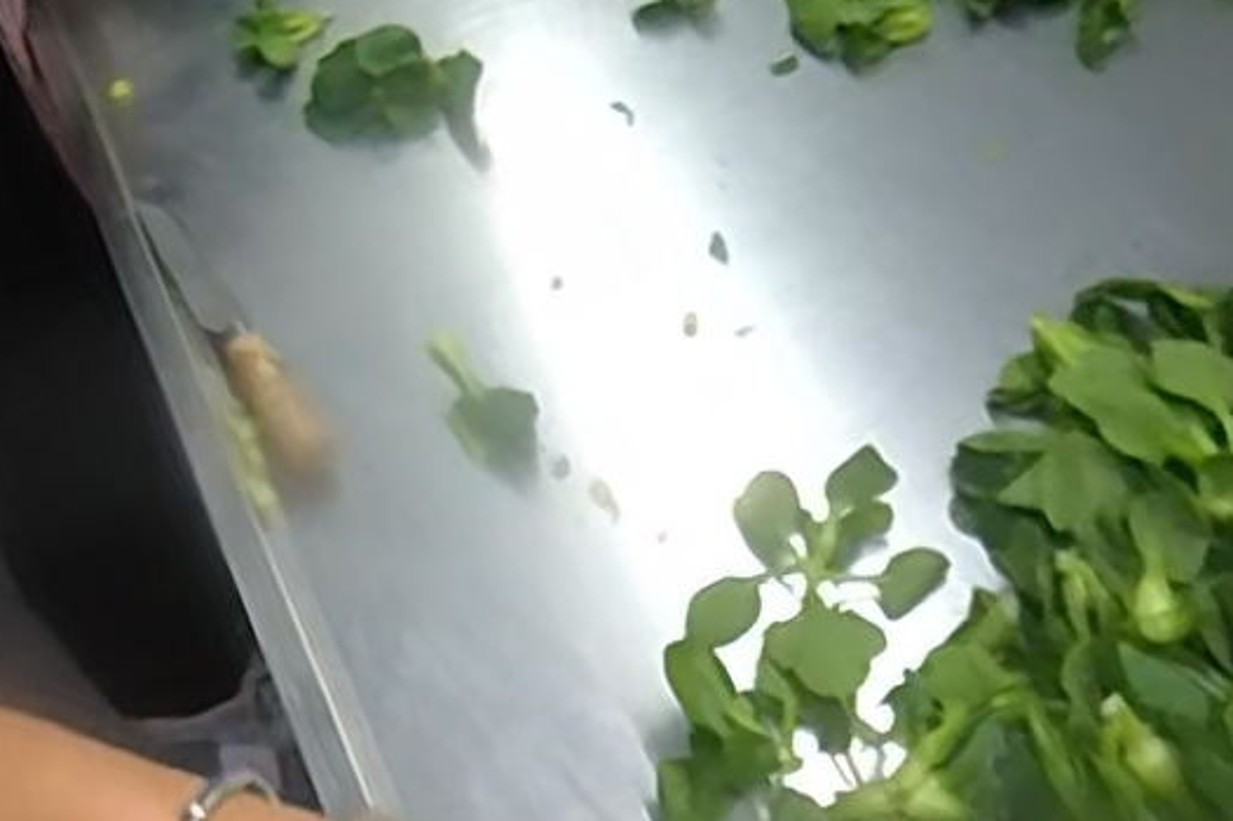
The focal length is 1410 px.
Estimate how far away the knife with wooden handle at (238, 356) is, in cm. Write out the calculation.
Opposite edges: (162, 206), (312, 485)
True span ≈ 16.1 cm
Span in pixels = √((312 − 162)² + (485 − 206)²) = 317 px
Depth = focal length × true span / span in pixels = 1410 × 16.1 / 317 = 71.6 cm
